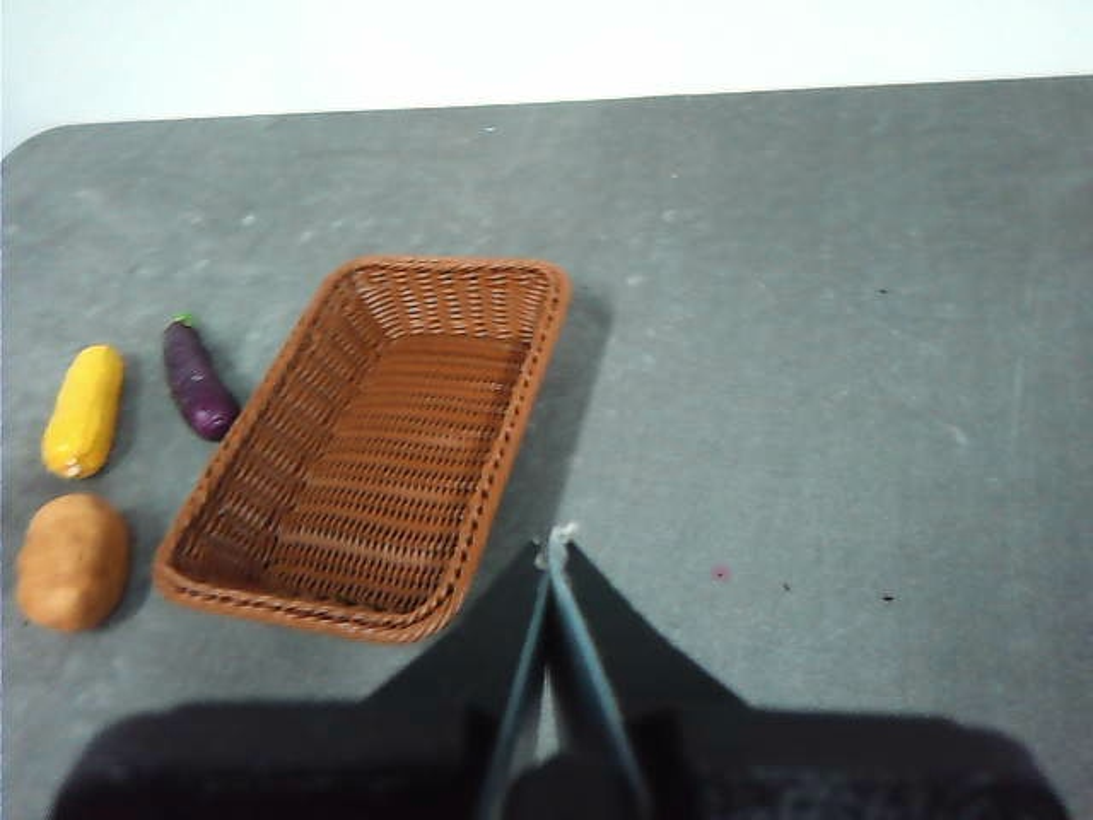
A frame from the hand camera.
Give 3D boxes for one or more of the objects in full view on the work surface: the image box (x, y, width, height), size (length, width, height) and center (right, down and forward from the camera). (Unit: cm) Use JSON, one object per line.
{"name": "brown potato", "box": [17, 494, 113, 136], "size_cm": [7.9, 4.8, 5.2], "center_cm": [-29.1, 10.1, 49.1]}

